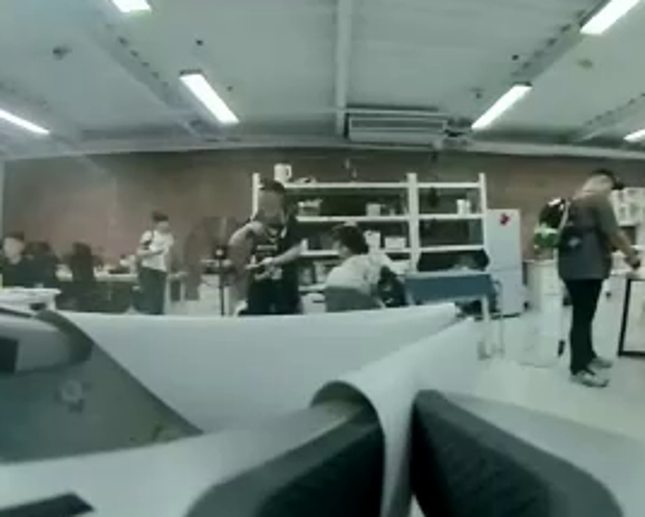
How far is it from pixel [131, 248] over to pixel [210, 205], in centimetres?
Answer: 127.9 centimetres.
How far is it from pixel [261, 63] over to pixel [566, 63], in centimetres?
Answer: 306.6 centimetres.
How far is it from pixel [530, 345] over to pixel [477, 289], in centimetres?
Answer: 95.3 centimetres.
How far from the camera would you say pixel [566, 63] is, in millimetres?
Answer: 2680 millimetres.
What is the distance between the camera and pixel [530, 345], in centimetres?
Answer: 321.0 centimetres.
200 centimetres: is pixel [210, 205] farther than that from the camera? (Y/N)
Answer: Y.
